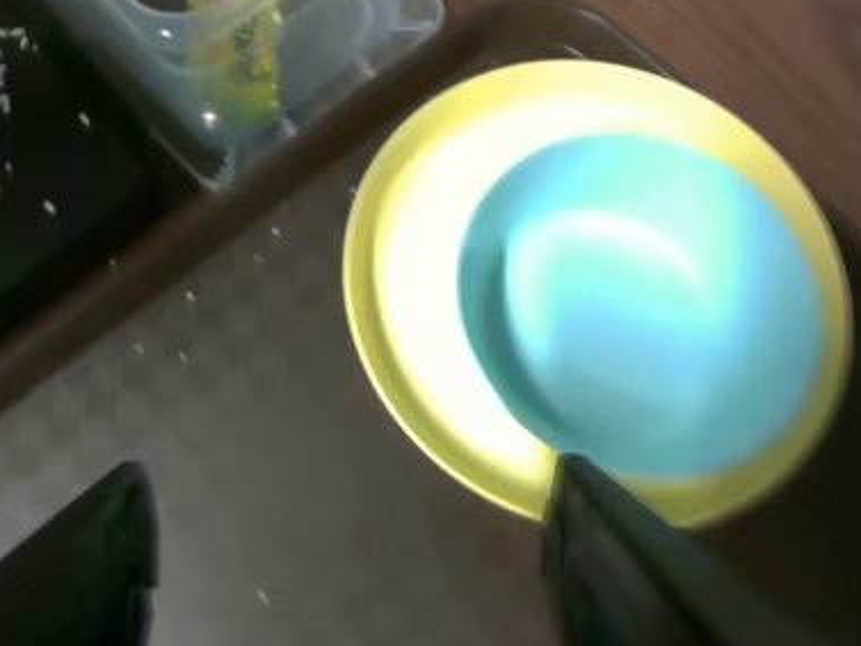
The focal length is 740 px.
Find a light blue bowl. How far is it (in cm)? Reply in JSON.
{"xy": [636, 288], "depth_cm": 28.9}
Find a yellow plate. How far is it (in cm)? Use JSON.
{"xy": [530, 106], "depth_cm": 31.3}
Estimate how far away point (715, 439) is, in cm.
25.1
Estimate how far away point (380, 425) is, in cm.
27.9
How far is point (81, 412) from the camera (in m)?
0.283
